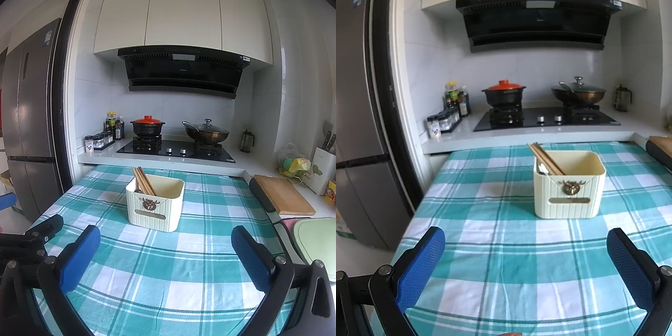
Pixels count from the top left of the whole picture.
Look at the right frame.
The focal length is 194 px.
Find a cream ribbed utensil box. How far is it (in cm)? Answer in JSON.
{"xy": [569, 200], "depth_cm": 43.5}
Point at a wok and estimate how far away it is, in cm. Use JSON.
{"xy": [578, 91], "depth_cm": 90.4}
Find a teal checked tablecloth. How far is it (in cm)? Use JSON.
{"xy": [520, 267], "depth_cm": 35.5}
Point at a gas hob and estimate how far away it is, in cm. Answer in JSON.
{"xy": [546, 118], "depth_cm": 102.4}
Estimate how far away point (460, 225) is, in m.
0.46
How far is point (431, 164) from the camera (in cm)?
89.3
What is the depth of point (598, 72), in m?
1.20
